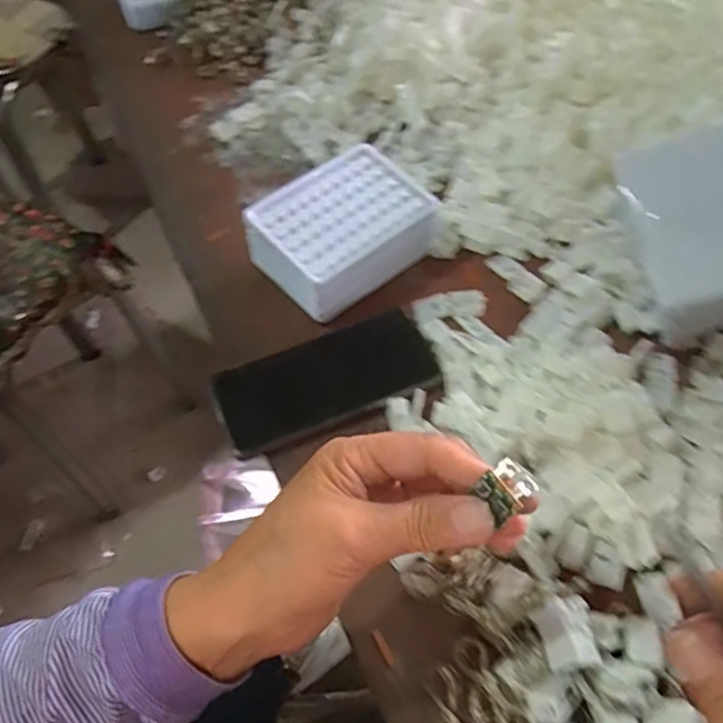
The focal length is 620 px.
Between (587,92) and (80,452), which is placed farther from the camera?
(80,452)

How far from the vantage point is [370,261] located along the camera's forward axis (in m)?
0.487

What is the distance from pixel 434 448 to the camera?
26.9 centimetres

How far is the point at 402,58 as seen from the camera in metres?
0.650

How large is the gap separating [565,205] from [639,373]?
0.168 m

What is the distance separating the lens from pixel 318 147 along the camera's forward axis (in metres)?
0.638

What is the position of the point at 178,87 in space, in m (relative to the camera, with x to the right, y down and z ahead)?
(-0.213, -0.320, 0.721)

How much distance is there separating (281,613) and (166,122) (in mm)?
587

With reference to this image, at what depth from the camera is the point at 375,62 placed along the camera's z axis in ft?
2.133

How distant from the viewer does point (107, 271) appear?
0.950 metres

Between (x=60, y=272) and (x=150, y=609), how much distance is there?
765 millimetres

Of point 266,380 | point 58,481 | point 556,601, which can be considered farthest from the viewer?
point 58,481

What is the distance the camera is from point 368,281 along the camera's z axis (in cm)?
51.2

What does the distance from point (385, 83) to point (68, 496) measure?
1.049 m

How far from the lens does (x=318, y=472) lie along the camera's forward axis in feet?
0.915

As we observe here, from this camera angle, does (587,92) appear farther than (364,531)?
Yes

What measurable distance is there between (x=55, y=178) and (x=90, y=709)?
194.5cm

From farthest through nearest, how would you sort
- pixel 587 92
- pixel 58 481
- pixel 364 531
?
pixel 58 481 → pixel 587 92 → pixel 364 531

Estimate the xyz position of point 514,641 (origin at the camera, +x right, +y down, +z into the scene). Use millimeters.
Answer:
(87, 159, 352)

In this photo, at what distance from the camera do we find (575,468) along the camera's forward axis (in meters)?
0.397

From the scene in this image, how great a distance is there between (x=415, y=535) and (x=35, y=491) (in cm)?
123.8

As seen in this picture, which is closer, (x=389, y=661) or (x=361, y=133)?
(x=389, y=661)

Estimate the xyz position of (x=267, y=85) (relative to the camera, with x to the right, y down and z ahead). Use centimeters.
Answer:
(-10.6, -31.2, 69.9)
